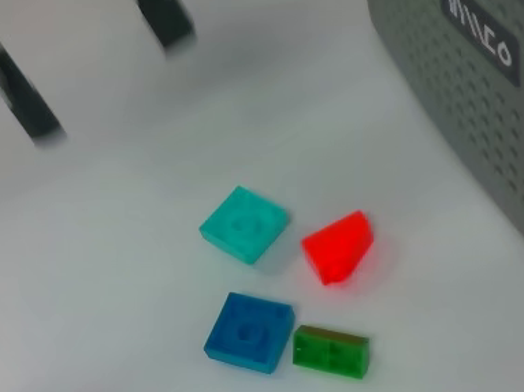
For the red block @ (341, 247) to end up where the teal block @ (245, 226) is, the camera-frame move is 4.3 centimetres to the left, 1.2 centimetres up and 2.8 centimetres forward.
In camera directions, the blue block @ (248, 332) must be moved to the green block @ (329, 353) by 3.4 centimetres to the right, 0.8 centimetres down and 1.6 centimetres back.
